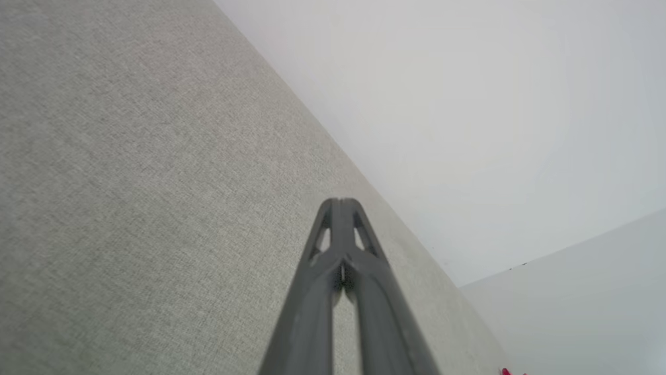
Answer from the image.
Q1. What's the distance to the surface at [223, 221] from the camera position? Measure in cm. Leave out the unit.
A1. 22.3

Q2. What's the distance to the surface at [216, 278] from the camera position? Measure in cm. Leave out the unit.
A2. 20.2

Q3. What's the distance to the surface at [57, 231] from the camera position? Measure in cm. Leave out the unit.
A3. 15.0

Q4. What's the distance to the surface at [55, 237] from the camera position? Measure in cm. Leave out the unit.
A4. 14.9

Q5. What's the distance to the surface at [75, 319] from the camera position? Measure in cm. Leave out the unit.
A5. 14.3

Q6. What's the distance to the surface at [65, 186] from the camera position? Measure in cm. Leave out the unit.
A6. 16.0

Q7. Find the depth of the surface at [261, 214]. Measure in cm. Leave out the unit.
A7. 25.3

